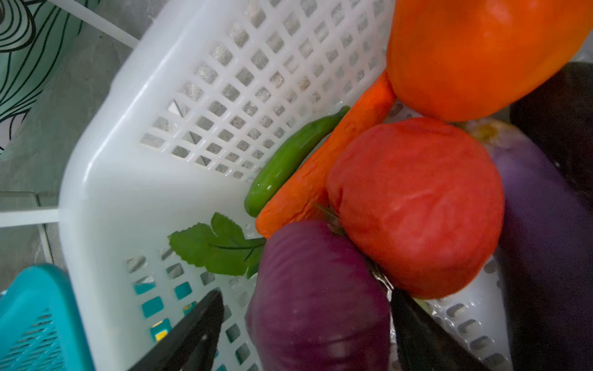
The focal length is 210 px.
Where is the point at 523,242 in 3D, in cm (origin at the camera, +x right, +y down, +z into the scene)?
(8.8, 2.3, 8.4)

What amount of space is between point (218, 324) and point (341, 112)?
0.132 meters

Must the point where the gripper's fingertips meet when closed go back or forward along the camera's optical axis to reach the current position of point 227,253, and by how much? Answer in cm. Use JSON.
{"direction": "forward", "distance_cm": 3.6}

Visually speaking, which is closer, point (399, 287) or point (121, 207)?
point (399, 287)

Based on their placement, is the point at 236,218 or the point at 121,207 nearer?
the point at 121,207

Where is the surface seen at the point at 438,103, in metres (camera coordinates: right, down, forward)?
(0.062, -0.034, 0.097)

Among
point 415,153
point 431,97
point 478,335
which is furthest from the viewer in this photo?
point 478,335

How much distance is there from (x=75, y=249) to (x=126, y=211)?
2.2 cm

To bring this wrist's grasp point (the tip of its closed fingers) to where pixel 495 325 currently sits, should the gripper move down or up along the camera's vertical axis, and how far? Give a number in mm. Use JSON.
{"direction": "down", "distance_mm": 26}

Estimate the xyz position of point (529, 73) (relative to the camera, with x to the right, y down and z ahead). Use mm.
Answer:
(83, -38, 77)

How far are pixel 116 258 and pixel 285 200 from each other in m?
0.084

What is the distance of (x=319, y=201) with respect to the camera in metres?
0.126

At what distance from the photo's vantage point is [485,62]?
0.246 feet

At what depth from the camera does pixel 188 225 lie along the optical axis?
125 millimetres

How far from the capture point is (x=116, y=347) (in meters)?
0.081

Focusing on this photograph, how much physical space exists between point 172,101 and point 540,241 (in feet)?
0.528

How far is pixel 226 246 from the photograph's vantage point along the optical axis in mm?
133

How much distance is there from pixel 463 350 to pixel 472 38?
9.3cm

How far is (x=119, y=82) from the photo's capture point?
86 mm

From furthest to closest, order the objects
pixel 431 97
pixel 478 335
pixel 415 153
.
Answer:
1. pixel 478 335
2. pixel 431 97
3. pixel 415 153

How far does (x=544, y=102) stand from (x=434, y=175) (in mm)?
76

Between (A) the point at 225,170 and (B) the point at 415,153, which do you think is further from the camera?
(A) the point at 225,170

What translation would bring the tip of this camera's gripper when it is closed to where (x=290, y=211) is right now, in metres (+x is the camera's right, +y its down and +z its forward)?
(-0.008, -0.034, 0.034)

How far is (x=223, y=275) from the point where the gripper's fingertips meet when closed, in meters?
0.055

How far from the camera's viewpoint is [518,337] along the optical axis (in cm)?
8.4

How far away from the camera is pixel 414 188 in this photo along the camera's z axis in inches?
2.74

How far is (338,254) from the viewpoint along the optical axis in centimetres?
7.9
